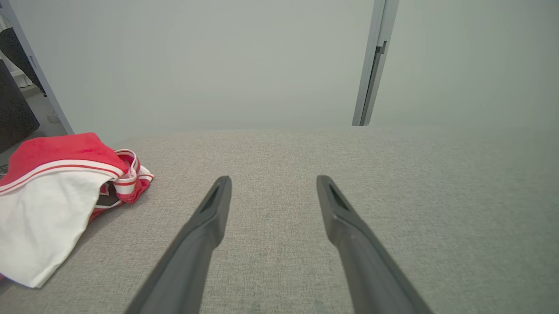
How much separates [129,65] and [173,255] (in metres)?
0.753

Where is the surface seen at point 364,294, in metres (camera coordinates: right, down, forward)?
(0.024, 0.036, 0.059)

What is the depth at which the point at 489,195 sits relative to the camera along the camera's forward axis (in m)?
0.252

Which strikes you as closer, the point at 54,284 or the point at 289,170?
the point at 54,284

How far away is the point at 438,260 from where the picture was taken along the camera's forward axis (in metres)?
0.186

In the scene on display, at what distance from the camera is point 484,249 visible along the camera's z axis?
0.630 feet

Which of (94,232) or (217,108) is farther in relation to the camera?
(217,108)

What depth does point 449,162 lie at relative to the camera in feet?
1.021

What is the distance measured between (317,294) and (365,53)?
0.671m

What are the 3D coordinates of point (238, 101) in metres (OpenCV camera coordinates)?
(-0.130, -0.212, 0.686)

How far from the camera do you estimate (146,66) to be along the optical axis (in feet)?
2.014

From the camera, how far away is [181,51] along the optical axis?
1.957ft

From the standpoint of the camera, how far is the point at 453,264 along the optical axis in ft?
0.597

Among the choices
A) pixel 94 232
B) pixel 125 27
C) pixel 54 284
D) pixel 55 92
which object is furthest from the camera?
pixel 55 92

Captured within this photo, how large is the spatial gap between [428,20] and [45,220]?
2.916ft

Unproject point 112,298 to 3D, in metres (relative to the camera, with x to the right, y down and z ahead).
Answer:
(-0.136, 0.107, 0.167)

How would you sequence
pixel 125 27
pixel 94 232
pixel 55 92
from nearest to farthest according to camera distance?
pixel 94 232, pixel 125 27, pixel 55 92

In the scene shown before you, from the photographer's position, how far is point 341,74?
25.67 inches

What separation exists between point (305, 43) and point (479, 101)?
2.115ft

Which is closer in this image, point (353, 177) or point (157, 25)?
point (353, 177)

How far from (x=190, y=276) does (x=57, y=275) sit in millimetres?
223

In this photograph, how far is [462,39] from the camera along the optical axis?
602 millimetres

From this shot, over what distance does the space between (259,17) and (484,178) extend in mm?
603
